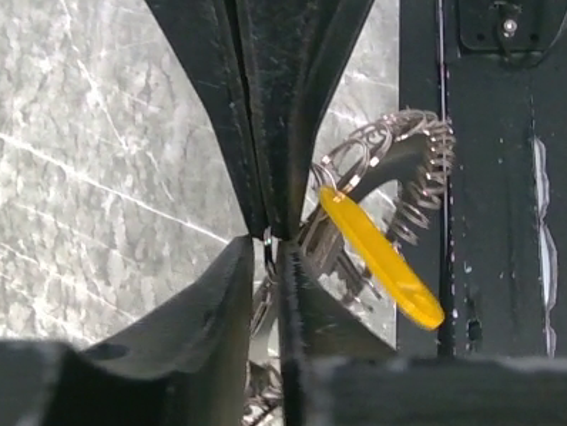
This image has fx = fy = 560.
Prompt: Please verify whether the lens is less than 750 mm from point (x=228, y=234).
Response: Yes

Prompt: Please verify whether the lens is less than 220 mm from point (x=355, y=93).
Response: No

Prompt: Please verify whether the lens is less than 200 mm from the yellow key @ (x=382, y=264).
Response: Yes

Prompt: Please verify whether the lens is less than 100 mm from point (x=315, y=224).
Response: No

